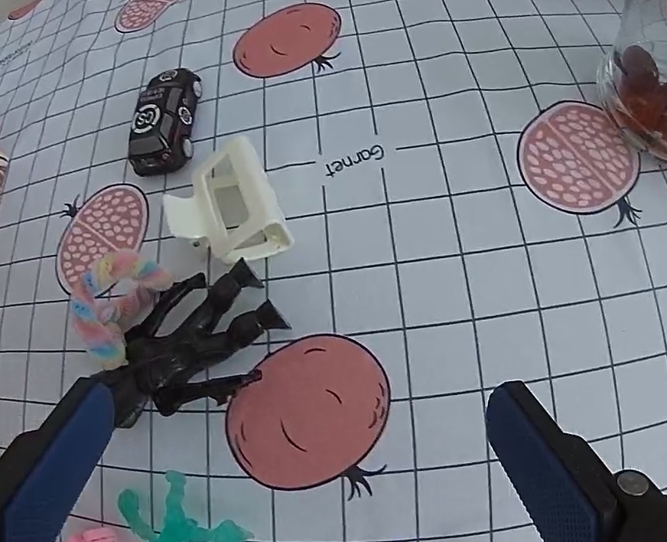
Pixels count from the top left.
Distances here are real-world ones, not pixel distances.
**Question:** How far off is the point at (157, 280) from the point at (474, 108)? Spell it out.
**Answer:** One hundred seventy-five millimetres.

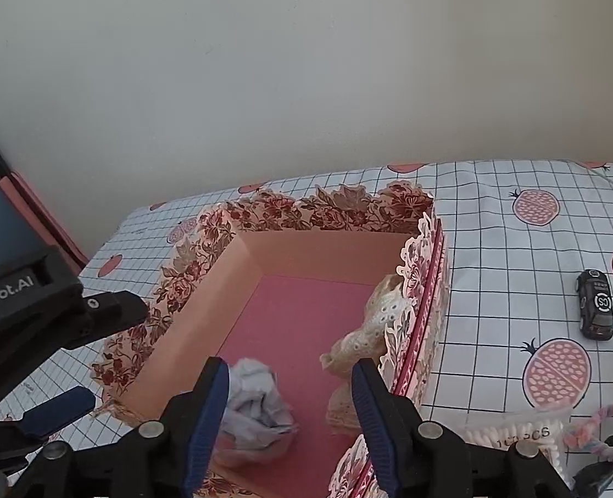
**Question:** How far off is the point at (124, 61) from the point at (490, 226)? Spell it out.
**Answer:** Seven hundred fifty-five millimetres.

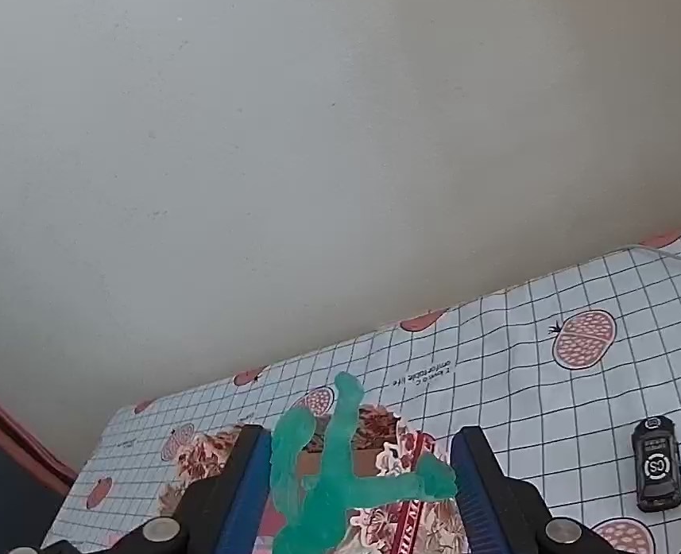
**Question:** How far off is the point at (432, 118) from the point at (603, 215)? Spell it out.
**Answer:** Two hundred twenty-seven millimetres.

